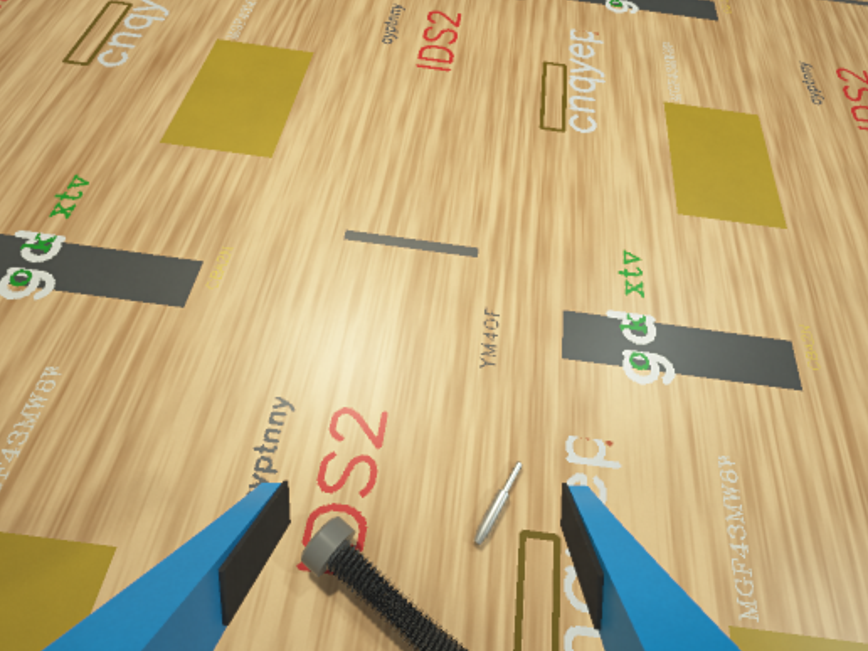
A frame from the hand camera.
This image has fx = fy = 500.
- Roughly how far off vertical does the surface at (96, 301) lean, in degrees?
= 90
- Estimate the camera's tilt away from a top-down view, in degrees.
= 27
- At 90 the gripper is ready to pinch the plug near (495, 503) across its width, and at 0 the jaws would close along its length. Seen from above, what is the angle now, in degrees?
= 59
